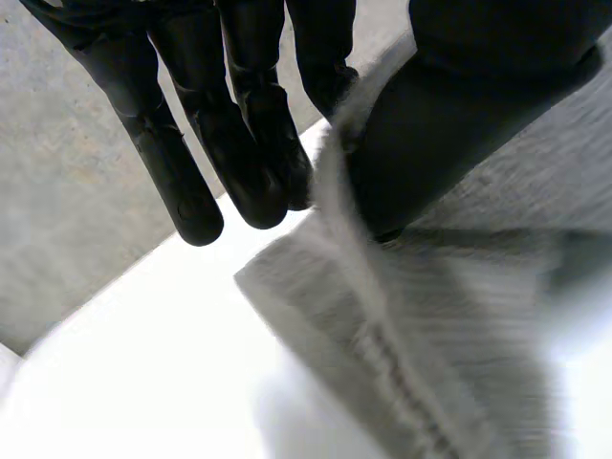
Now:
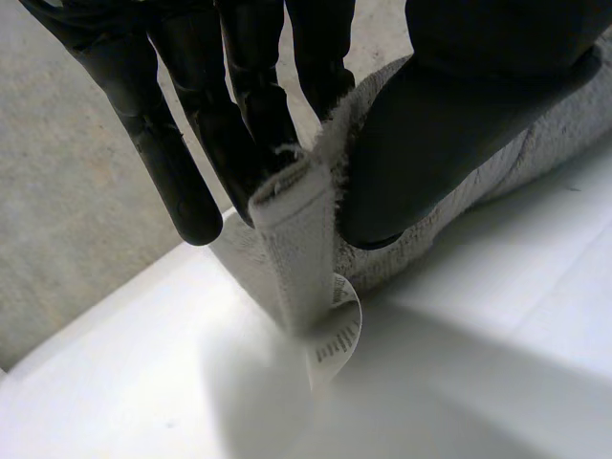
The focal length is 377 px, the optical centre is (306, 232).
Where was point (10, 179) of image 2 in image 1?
[6, 190]
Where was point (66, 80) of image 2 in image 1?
[50, 95]
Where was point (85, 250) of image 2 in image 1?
[80, 249]
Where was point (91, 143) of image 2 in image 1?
[78, 153]
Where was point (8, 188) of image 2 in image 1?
[5, 198]
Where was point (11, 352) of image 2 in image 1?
[22, 339]
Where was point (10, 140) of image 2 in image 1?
[3, 154]
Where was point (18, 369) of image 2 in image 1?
[32, 355]
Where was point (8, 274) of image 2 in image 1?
[13, 274]
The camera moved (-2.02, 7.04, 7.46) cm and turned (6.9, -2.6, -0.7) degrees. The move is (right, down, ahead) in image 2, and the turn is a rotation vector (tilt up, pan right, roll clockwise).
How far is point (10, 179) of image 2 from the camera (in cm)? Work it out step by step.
In image 1: (6, 190)
Lens distortion: small
With the camera's turn undone = (6, 190) rotated by (-6.9, 2.6, 0.7) degrees = (35, 233)
Shift in y = 233 - 179 = 54 px
Pixels from centre = 233 - 232 = 1 px
Depth = (focal length * move down - pixels from centre * move ahead) / shift = (377 * 7.04 - 1 * 7.46) / 54 = (2654.08 - 7.46) / 54 = 2646.62 / 54 = 49.0 cm
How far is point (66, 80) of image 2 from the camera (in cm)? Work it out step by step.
In image 1: (50, 95)
Lens distortion: small
With the camera's turn undone = (50, 95) rotated by (-6.9, 2.6, 0.7) degrees = (84, 145)
Shift in y = 145 - 80 = 65 px
Pixels from centre = 145 - 232 = -87 px
Depth = (focal length * move down - pixels from centre * move ahead) / shift = (377 * 7.04 - (-87) * 7.46) / 65 = (2654.08 - (-649.02)) / 65 = 3303.1 / 65 = 50.8 cm
